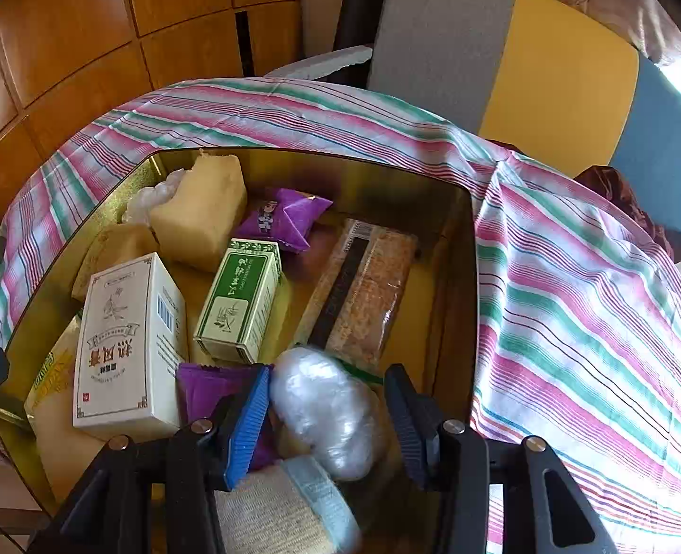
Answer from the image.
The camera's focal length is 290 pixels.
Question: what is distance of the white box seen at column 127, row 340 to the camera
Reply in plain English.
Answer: Approximately 106 millimetres.

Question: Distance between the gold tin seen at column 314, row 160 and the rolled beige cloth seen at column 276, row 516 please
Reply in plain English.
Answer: About 207 millimetres, straight-line.

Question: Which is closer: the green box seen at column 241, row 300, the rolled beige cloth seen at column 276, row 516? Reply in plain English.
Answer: The rolled beige cloth is closer to the camera.

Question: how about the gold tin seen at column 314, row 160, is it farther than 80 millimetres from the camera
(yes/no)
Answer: yes

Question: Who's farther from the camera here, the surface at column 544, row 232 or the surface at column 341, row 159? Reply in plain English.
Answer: The surface at column 544, row 232.

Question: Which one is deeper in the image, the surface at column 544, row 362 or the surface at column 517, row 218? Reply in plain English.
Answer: The more distant is the surface at column 517, row 218.

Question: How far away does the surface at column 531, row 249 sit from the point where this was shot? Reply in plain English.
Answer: About 220 millimetres from the camera.

